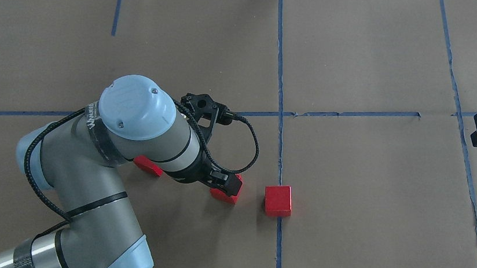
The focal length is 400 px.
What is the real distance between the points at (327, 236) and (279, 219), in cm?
10.2
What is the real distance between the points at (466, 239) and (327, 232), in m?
0.274
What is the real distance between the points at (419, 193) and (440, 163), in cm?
8.3
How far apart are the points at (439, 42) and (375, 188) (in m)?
0.410
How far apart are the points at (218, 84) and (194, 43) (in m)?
0.129
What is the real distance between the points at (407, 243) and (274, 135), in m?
0.352
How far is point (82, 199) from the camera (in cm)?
48.0
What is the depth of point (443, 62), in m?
0.946
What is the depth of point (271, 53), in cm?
95.1
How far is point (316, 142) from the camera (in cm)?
87.4
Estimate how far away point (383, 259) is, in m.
0.789
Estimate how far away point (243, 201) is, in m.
0.825
